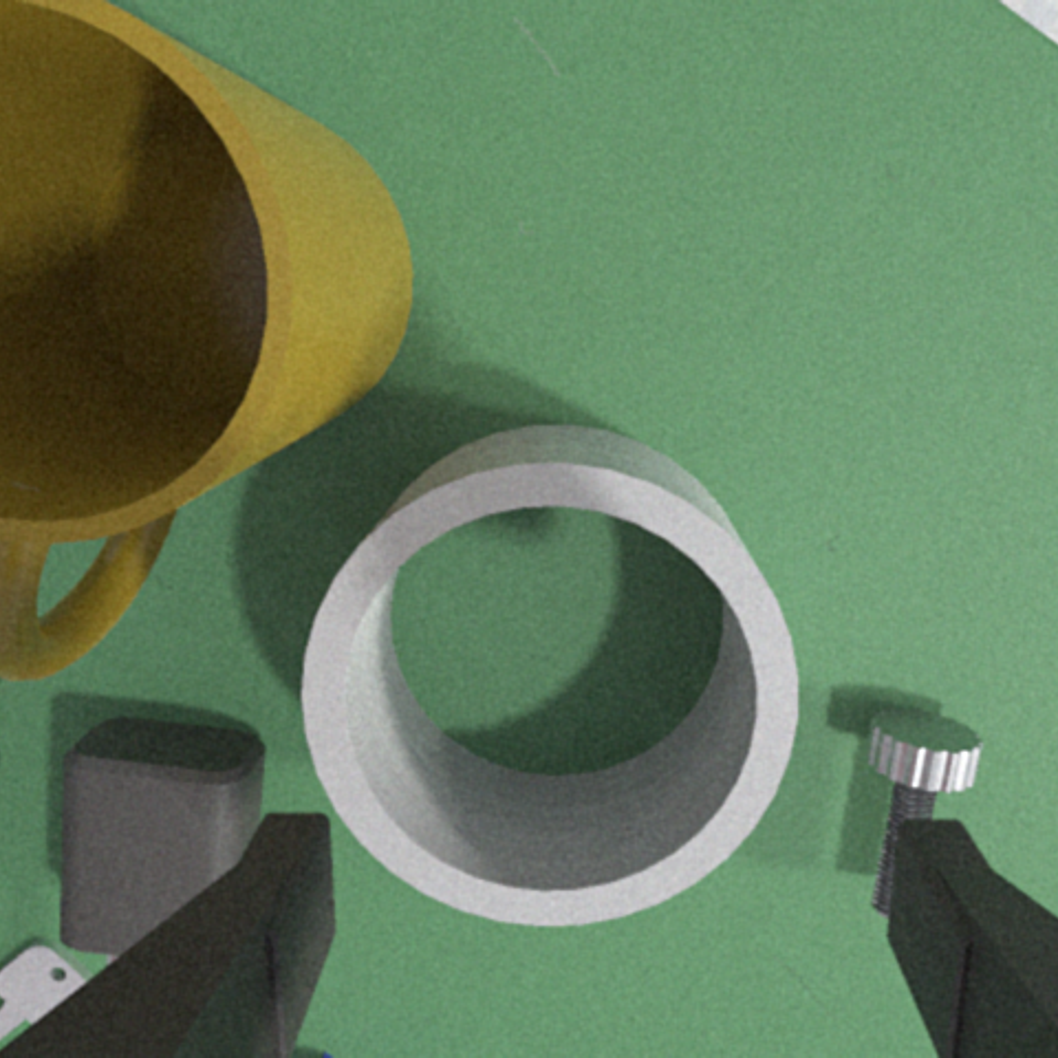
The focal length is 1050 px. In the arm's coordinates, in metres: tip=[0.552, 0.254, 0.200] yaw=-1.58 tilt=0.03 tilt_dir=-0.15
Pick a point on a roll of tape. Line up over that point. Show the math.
Roll of tape: pixel (541, 821)
Going straight down, the gripper lands at: (600, 619)
Offset right in the picture ≈ -0.013 m
Offset up in the picture ≈ -0.039 m
Picture right, in the arm's axes = (cos(yaw), sin(yaw)) = (cos(-1.58), sin(-1.58)) = (-0.009, -1.000)
Picture up, in the arm's axes = (-sin(yaw), cos(yaw)) = (1.000, -0.009)
Move = offset right * picture right + offset up * picture up = -0.013 * (-0.009, -1.000) + (-0.039) * (1.000, -0.009) = (-0.039, 0.013) m
New position = tip + move = (0.552, 0.254) + (-0.039, 0.013) = (0.513, 0.267) m
Distance to move = sqrt((-0.039)^2 + 0.013^2) = 0.041 m
Lined up already (within 0.02 m)? 0.041 >= 0.02, so no
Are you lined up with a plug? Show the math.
Plug: pixel (150, 825)
Going straight down, the gripper lands at: (600, 619)
Offset right in the picture ≈ -0.096 m
Offset up in the picture ≈ -0.039 m
Picture right, in the arm's axes = (cos(yaw), sin(yaw)) = (cos(-1.58), sin(-1.58)) = (-0.009, -1.000)
Picture up, in the arm's axes = (-sin(yaw), cos(yaw)) = (1.000, -0.009)
Move = offset right * picture right + offset up * picture up = -0.096 * (-0.009, -1.000) + (-0.039) * (1.000, -0.009) = (-0.038, 0.096) m
New position = tip + move = (0.552, 0.254) + (-0.038, 0.096) = (0.514, 0.350) m
Distance to move = sqrt((-0.038)^2 + 0.096^2) = 0.103 m
Lined up (within 0.02 m)? 0.103 >= 0.02, so no
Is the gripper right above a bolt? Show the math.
Bolt: pixel (918, 770)
Going straight down, the gripper lands at: (600, 619)
Offset right in the picture ≈ 0.067 m
Offset up in the picture ≈ -0.025 m
Picture right, in the arm's axes = (cos(yaw), sin(yaw)) = (cos(-1.58), sin(-1.58)) = (-0.009, -1.000)
Picture up, in the arm's axes = (-sin(yaw), cos(yaw)) = (1.000, -0.009)
Move = offset right * picture right + offset up * picture up = 0.067 * (-0.009, -1.000) + (-0.025) * (1.000, -0.009) = (-0.026, -0.067) m
New position = tip + move = (0.552, 0.254) + (-0.026, -0.067) = (0.526, 0.187) m
Distance to move = sqrt((-0.026)^2 + (-0.067)^2) = 0.072 m
Lined up (within 0.02 m)? 0.072 >= 0.02, so no
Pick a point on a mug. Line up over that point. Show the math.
Mug: pixel (109, 296)
Going straight down, the gripper lands at: (600, 619)
Offset right in the picture ≈ -0.104 m
Offset up in the picture ≈ 0.070 m
Picture right, in the arm's axes = (cos(yaw), sin(yaw)) = (cos(-1.58), sin(-1.58)) = (-0.009, -1.000)
Picture up, in the arm's axes = (-sin(yaw), cos(yaw)) = (1.000, -0.009)
Move = offset right * picture right + offset up * picture up = -0.104 * (-0.009, -1.000) + 0.070 * (1.000, -0.009) = (0.071, 0.103) m
New position = tip + move = (0.552, 0.254) + (0.071, 0.103) = (0.623, 0.357) m
Distance to move = sqrt(0.071^2 + 0.103^2) = 0.125 m
Lined up already (within 0.02 m)? 0.125 >= 0.02, so no
